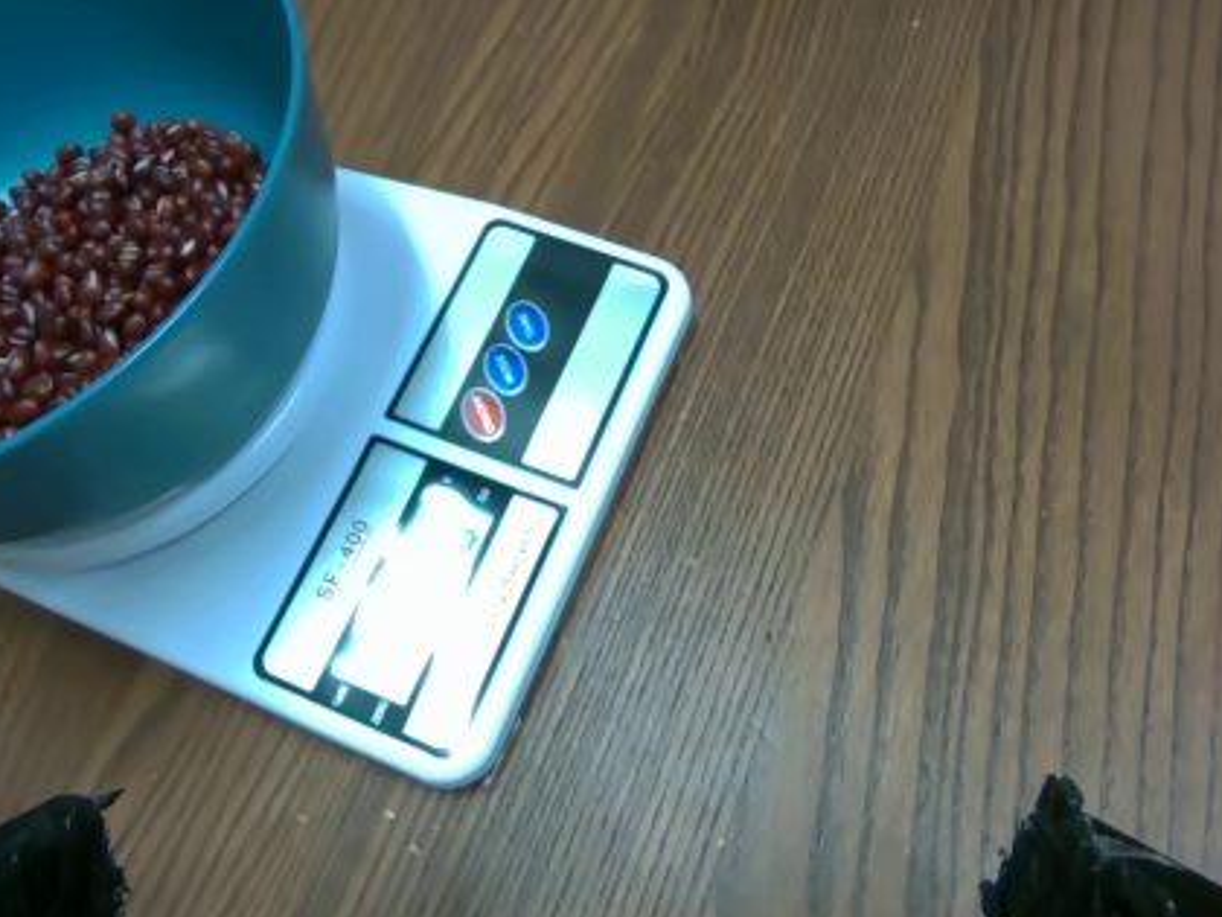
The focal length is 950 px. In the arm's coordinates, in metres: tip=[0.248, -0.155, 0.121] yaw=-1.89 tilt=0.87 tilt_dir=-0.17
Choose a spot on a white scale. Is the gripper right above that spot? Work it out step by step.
White scale: at (347, 577)
Where the gripper would land: (678, 891)
Offset right in the image ≈ -0.079 m
Offset up in the image ≈ 0.073 m
Image right, in the arm's axes = (cos(yaw), sin(yaw)) = (cos(-1.89), sin(-1.89)) = (-0.314, -0.949)
Image up, in the arm's axes = (-sin(yaw), cos(yaw)) = (0.949, -0.314)
Move = offset right · image right + offset up · image up = -0.079 · (-0.314, -0.949) + 0.073 · (0.949, -0.314) = (0.094, 0.052) m
Target = tip + move = (0.248, -0.155) + (0.094, 0.052) = (0.342, -0.103) m
Distance to move = √(0.094² + 0.052²) = 0.107 m
Lined up (within 0.02 m)? 0.107 ≥ 0.02, so no
